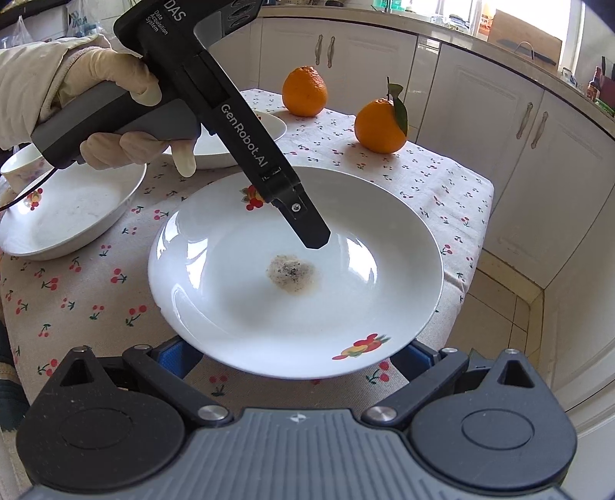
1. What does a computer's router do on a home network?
It passes data between the devices at home and the internet.
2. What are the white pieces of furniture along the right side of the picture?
They are kitchen cabinets.
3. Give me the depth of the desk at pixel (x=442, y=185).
It's roughly 13.4 in from the lens.
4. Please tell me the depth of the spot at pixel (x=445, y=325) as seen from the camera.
Roughly 7.5 in from the viewpoint.
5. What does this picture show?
A black gripper is reaching toward a white dish with a brown mark in it, on a table with a cherry-patterned cloth, while a gloved hand holds another black device above it and two orange fruits sit behind.
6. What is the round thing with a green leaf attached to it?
An orange citrus fruit
